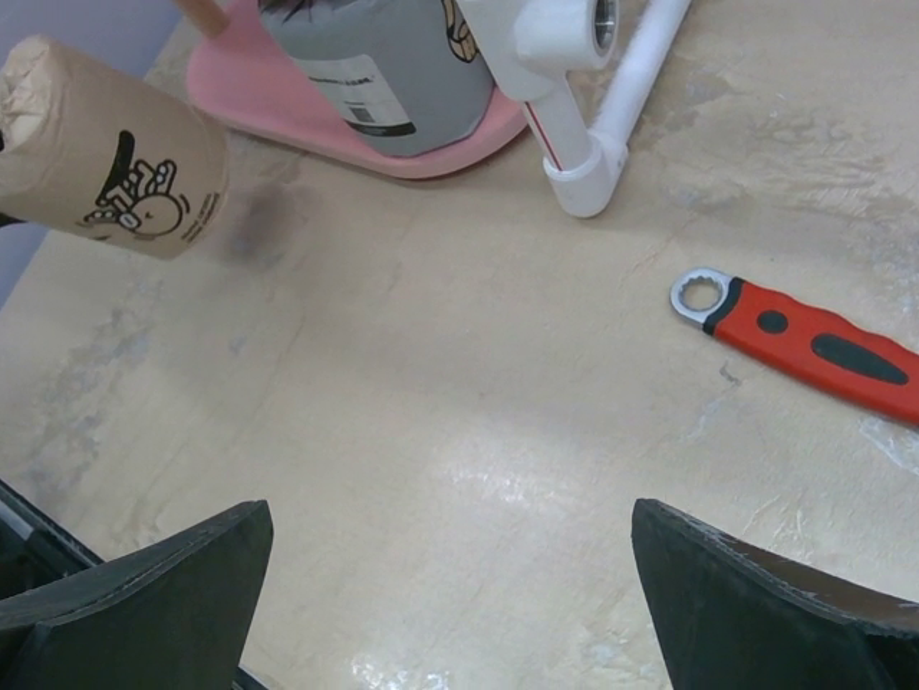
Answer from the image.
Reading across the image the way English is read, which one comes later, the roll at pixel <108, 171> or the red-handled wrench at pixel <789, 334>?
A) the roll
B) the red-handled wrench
B
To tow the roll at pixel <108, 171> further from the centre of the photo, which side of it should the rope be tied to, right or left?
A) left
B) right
A
